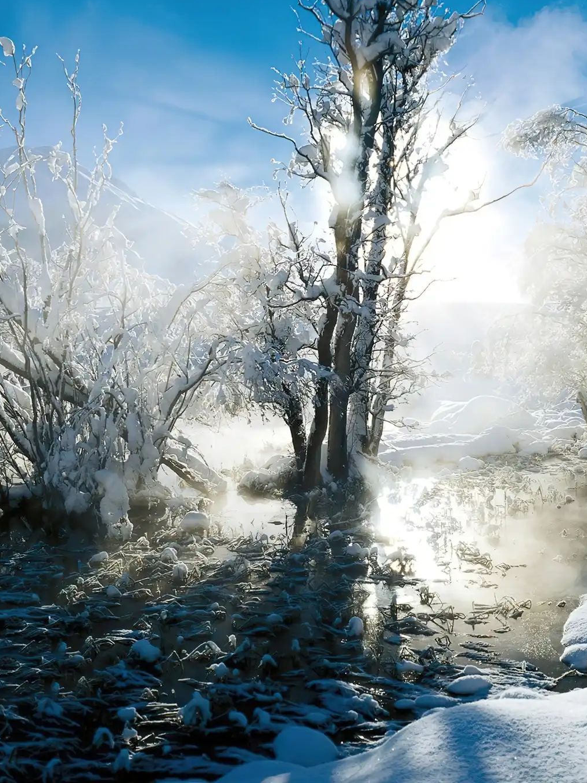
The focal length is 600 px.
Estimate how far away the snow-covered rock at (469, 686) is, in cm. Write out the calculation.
Edges: (447, 687), (491, 683)
True span ≈ 32.3 cm
Span in pixels = √((491 - 447)² + (687 - 683)²) = 44 px
Depth = focal length · true span / span in pixels = 600 · 32.3 / 44 = 440.5 cm
